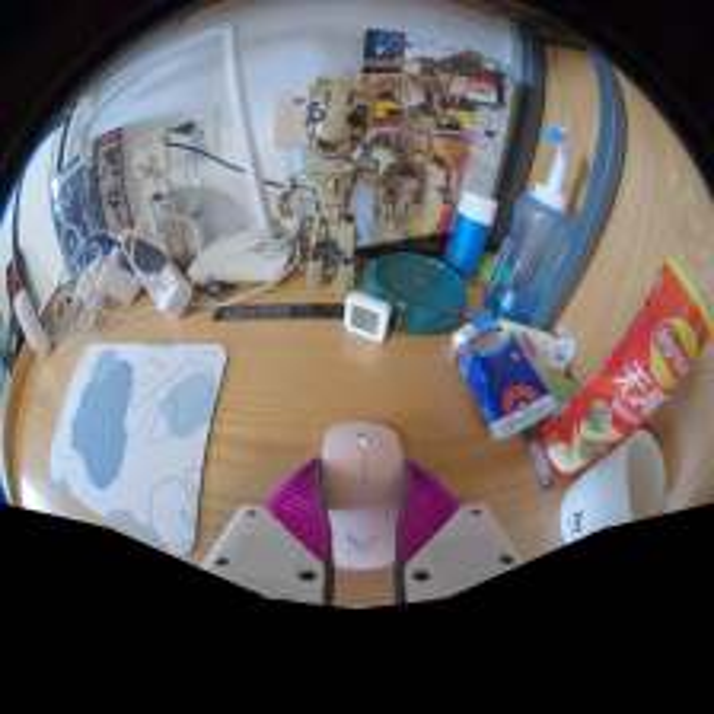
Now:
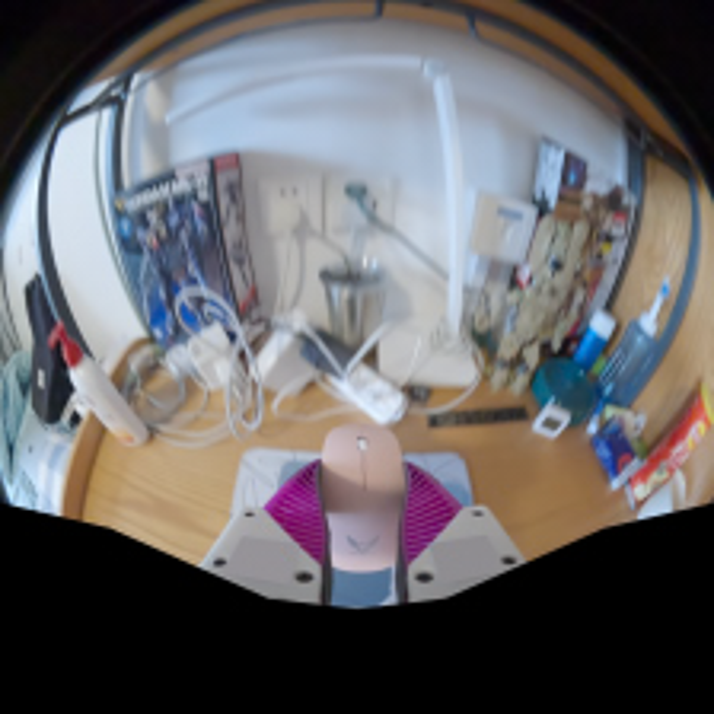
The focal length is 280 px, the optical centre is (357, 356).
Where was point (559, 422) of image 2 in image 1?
[375, 317]
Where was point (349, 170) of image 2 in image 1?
[183, 116]
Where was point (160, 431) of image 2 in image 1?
[56, 344]
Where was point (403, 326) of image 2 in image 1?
[235, 236]
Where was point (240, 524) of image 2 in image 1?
on the gripper
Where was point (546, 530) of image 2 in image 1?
hidden
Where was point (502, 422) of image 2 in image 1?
[300, 317]
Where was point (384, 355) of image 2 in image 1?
[200, 259]
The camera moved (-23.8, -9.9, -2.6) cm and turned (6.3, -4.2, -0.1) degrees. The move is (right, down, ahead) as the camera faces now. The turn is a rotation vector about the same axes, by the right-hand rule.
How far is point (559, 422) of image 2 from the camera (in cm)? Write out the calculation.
In image 1: (375, 317)
Lens distortion: too large to triangulate
Depth by eye ≈ 29.8 cm
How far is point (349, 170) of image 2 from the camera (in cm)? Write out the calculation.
In image 1: (183, 116)
Lens distortion: too large to triangulate
Depth by eye ≈ 30.7 cm
